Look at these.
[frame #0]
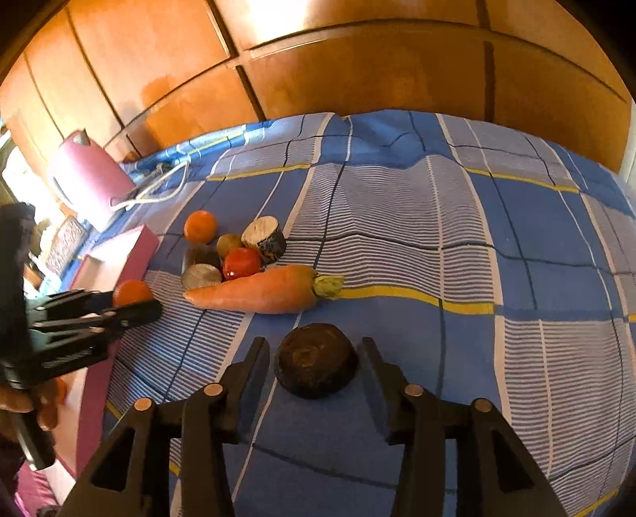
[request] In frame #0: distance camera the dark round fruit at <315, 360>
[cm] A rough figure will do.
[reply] 12
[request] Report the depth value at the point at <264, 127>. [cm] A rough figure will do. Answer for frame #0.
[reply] 37
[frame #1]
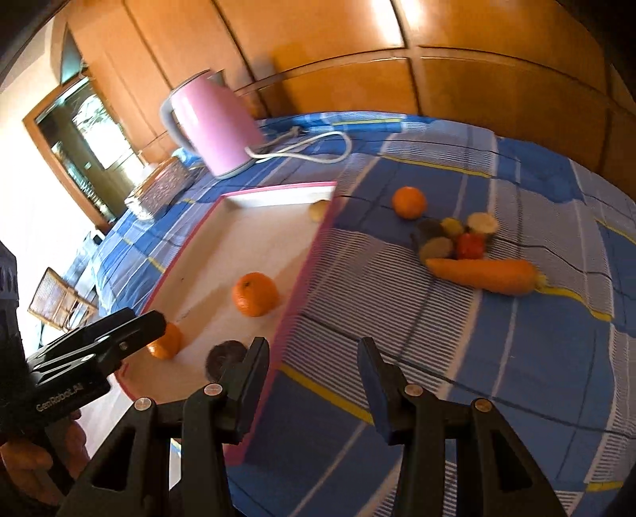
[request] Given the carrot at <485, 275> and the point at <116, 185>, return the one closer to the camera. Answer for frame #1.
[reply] carrot at <485, 275>
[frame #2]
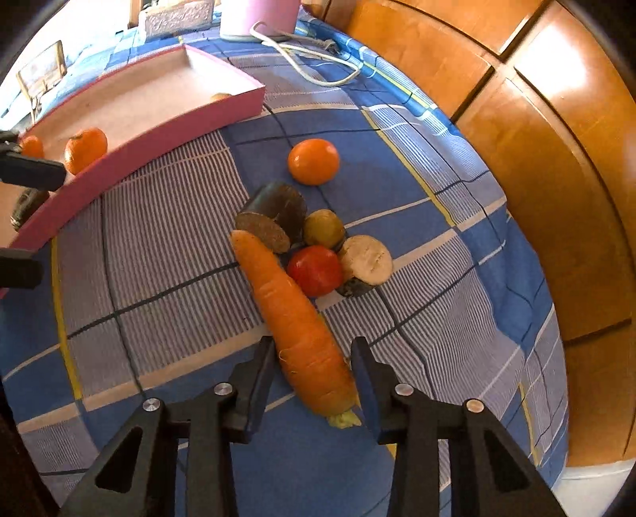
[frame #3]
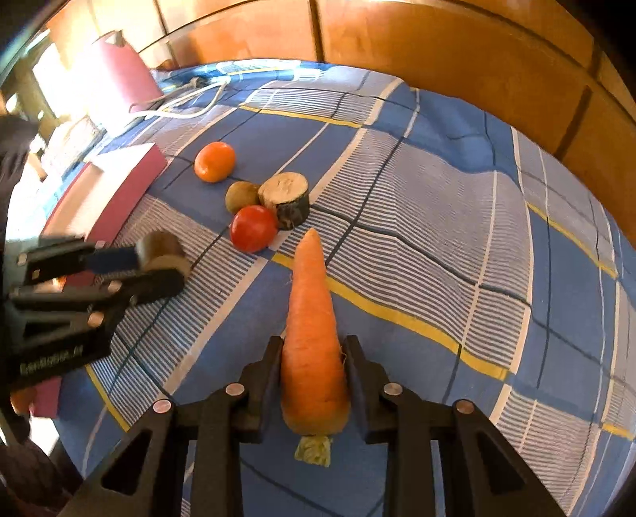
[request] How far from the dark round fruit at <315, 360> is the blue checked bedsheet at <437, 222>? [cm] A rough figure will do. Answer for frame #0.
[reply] 14
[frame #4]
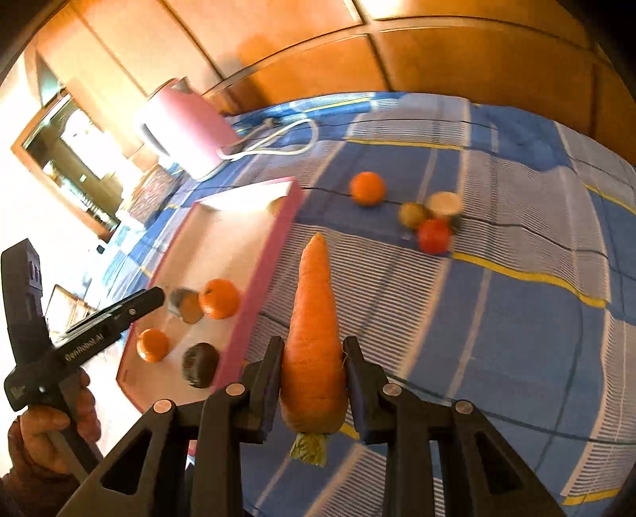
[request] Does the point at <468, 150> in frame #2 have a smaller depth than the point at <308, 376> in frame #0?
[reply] no
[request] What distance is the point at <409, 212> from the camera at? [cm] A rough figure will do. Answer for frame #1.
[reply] 23
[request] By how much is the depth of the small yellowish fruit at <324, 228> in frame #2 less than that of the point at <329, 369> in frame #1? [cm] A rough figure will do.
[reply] 4
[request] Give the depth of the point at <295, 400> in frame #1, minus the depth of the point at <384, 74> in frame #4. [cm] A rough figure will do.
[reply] -14
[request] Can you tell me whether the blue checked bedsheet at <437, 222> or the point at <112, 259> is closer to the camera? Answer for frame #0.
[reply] blue checked bedsheet at <437, 222>
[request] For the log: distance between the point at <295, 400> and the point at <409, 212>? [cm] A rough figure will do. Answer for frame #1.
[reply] 20
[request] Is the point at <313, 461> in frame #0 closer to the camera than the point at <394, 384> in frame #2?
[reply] no
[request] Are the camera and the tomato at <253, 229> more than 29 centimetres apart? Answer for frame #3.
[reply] no
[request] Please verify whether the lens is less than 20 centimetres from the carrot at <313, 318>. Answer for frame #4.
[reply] yes
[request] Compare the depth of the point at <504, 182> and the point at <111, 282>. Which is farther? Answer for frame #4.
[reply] point at <111, 282>
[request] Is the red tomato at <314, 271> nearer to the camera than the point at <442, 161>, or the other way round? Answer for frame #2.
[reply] red tomato at <314, 271>
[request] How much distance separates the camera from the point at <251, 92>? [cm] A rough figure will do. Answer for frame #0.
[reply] 33
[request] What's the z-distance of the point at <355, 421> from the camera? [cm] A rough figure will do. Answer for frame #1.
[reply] 14
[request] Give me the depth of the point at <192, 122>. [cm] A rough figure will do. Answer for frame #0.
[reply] 38
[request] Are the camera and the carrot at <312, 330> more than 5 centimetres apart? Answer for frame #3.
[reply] yes
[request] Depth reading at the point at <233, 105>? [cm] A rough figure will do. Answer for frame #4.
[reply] 50
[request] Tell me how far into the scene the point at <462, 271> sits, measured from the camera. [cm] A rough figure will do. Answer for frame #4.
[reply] 17
